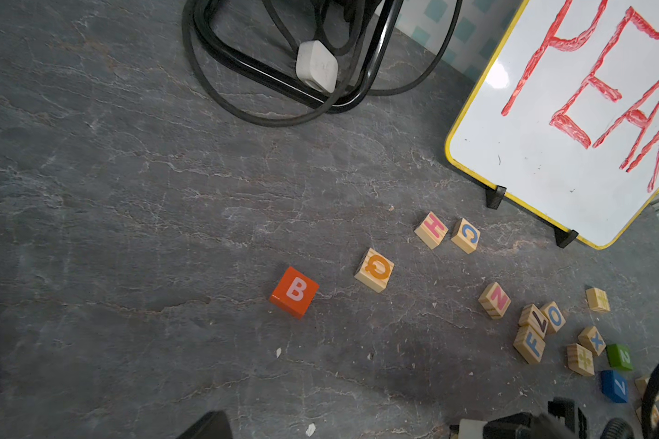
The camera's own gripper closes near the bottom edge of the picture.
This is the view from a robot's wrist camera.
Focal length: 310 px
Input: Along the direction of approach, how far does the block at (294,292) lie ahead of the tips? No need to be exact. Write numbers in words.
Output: Fifteen centimetres
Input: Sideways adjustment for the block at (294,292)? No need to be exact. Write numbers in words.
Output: Left by seven centimetres
